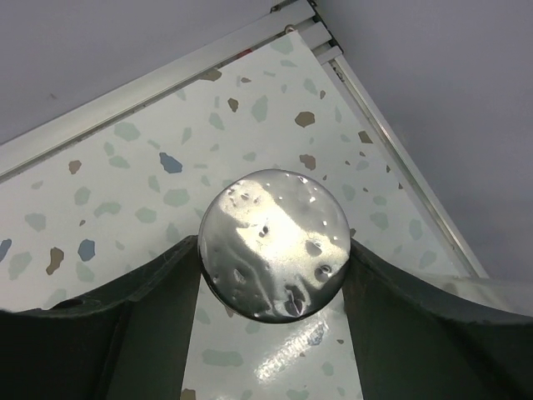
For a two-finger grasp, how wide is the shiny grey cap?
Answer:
About 5.8 cm
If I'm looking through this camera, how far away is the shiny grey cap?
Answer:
About 12.3 cm
